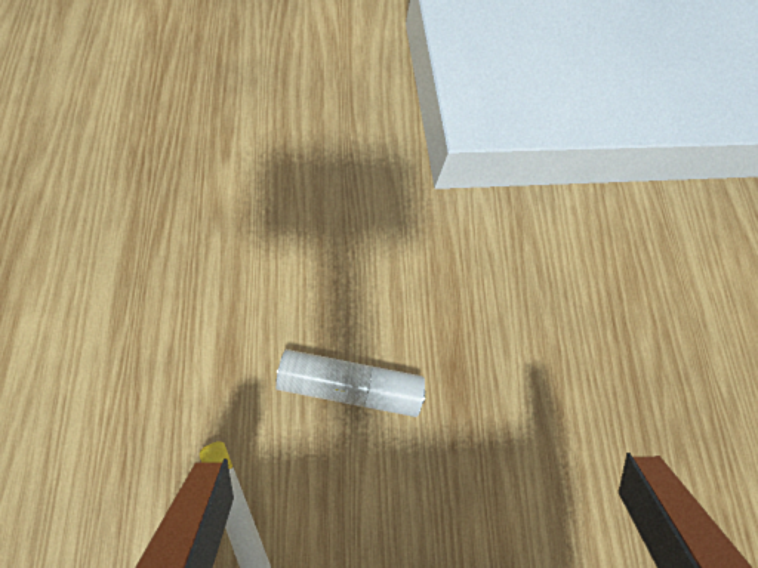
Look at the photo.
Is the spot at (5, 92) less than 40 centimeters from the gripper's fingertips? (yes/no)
yes

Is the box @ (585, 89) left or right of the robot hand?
right

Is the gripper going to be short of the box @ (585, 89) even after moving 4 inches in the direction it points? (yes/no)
yes

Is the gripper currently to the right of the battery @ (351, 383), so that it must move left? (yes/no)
yes

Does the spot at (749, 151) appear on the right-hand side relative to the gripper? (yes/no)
yes

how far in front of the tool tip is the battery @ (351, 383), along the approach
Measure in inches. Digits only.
2.1

